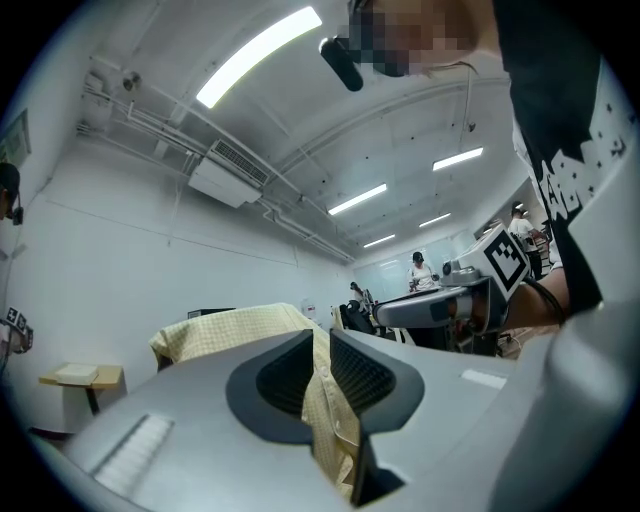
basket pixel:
Not in this picture.
deeper of pixel (282, 197) and pixel (200, 222):
Pixel (282, 197).
pixel of the shirt:
(230, 330)
